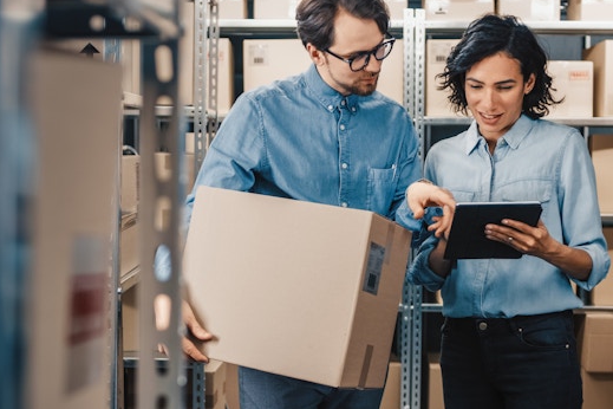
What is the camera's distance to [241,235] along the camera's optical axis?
56.4 inches

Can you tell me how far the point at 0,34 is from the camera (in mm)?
340

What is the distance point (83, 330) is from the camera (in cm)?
52

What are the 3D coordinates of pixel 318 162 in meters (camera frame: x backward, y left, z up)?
(-1.60, -0.02, 0.08)

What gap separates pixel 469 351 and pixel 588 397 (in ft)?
6.57

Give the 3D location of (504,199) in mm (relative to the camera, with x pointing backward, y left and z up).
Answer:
(-1870, -452, 12)

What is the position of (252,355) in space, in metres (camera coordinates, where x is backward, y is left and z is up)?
(-1.42, 0.09, -0.26)

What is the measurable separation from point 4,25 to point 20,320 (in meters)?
0.12

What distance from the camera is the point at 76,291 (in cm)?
51

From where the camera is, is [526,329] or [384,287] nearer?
[384,287]

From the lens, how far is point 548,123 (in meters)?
1.91

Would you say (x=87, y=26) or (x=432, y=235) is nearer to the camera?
(x=87, y=26)

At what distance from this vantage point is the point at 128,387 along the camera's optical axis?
3164mm

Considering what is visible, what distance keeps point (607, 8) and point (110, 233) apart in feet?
11.0

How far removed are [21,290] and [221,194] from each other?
109 cm

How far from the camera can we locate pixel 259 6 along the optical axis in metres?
3.57

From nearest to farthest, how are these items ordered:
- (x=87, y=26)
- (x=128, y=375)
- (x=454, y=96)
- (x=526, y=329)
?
(x=87, y=26) → (x=526, y=329) → (x=454, y=96) → (x=128, y=375)

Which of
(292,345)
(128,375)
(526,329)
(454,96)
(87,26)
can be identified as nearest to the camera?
(87,26)

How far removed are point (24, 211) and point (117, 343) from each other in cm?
239

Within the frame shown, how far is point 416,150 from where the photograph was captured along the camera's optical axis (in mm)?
1753

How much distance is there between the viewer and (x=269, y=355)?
141cm

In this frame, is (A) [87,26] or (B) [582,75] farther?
(B) [582,75]

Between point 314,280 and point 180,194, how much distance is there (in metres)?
0.78
